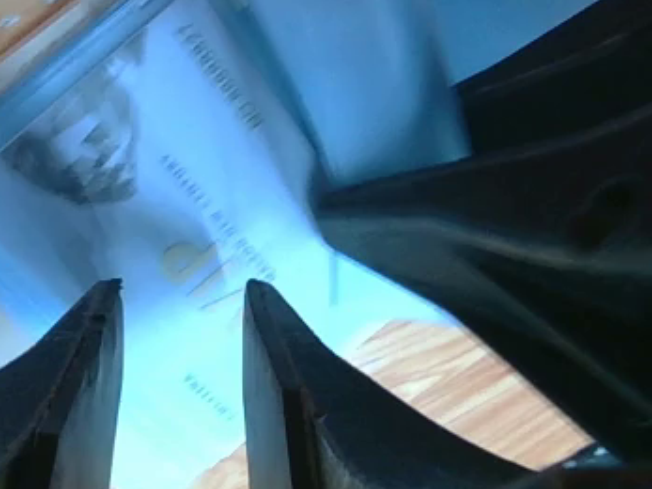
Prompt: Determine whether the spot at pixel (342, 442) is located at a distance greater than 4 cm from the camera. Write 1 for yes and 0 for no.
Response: 1

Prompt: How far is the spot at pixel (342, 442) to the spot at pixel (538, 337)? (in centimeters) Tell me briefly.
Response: Around 6.5 cm, point to point.

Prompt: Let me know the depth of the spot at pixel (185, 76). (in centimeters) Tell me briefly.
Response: Depth: 13.8 cm.

